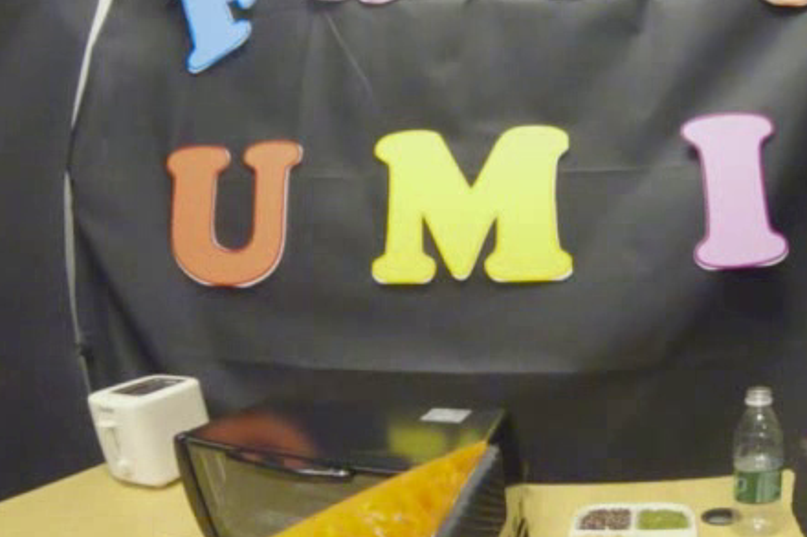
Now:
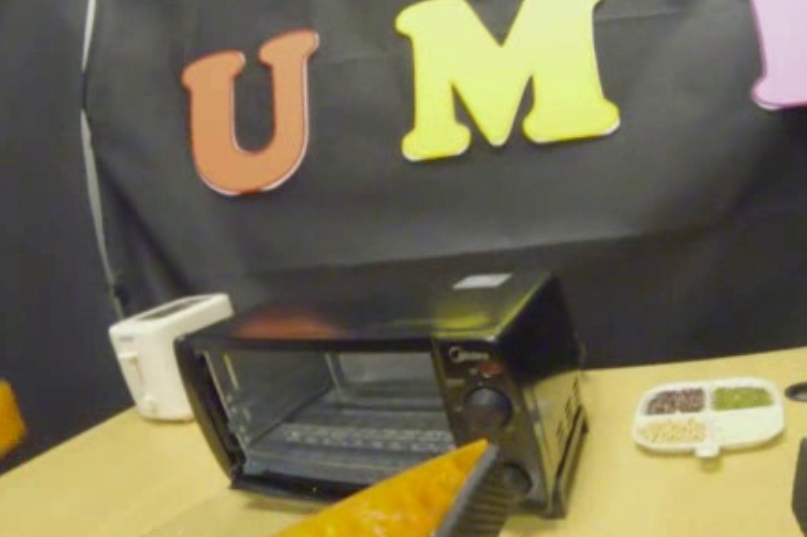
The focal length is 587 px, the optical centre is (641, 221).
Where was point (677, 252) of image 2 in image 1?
[613, 386]
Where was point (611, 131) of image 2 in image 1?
[564, 277]
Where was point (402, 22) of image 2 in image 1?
[381, 149]
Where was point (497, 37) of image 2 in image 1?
[468, 177]
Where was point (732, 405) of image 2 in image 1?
[654, 526]
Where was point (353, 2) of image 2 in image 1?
[337, 119]
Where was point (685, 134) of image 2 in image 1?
[630, 286]
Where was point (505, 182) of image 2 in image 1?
[464, 311]
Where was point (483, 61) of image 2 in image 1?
[452, 199]
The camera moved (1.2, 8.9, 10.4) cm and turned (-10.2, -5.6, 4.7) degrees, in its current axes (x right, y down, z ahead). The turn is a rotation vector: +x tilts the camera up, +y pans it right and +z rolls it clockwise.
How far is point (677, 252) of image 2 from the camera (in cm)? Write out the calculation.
In image 1: (613, 386)
Lens distortion: too large to triangulate
Depth ≈ 89.1 cm
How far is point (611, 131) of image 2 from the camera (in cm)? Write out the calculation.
In image 1: (564, 277)
Lens distortion: too large to triangulate
Depth ≈ 88.3 cm
